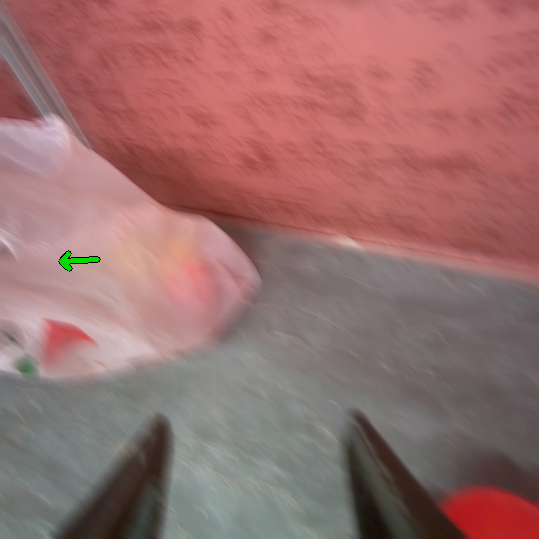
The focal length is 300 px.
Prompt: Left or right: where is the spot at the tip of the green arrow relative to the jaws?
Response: left

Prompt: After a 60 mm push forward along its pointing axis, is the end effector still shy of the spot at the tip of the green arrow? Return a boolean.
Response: true

